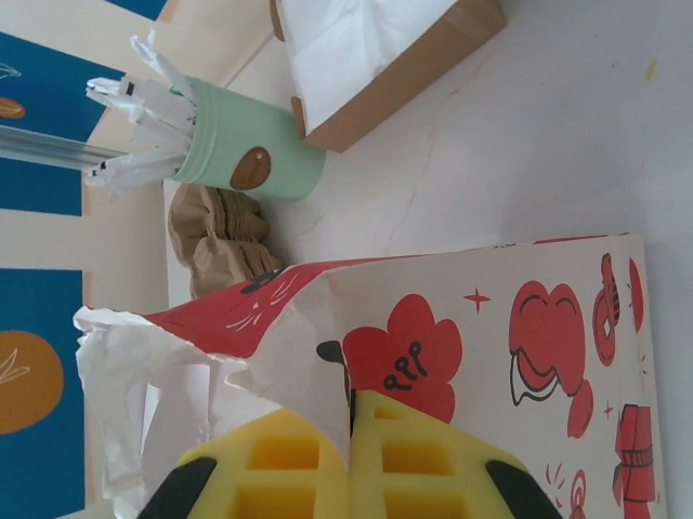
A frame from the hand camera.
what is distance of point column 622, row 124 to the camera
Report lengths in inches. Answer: Point column 622, row 124 sits about 11 in away.
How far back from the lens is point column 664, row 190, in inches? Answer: 10 in, roughly.
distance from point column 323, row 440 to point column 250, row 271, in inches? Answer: That's roughly 16 in.
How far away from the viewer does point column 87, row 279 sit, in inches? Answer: Its depth is about 32 in.
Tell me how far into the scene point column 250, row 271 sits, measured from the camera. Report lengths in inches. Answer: About 18 in.
